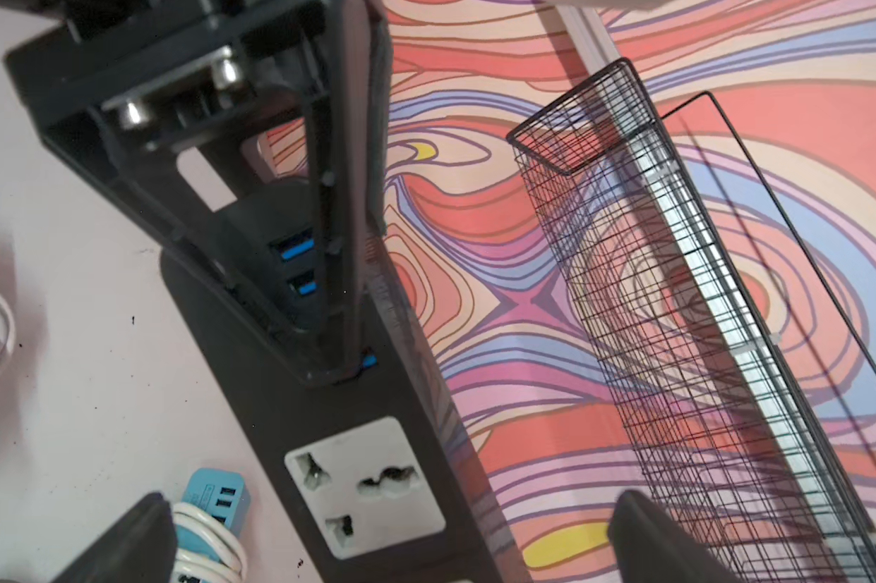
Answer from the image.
From the hand's current position, the blue power strip is to the left.
The along-axis distance from the fingertips to the blue power strip works out to 8.4 inches.
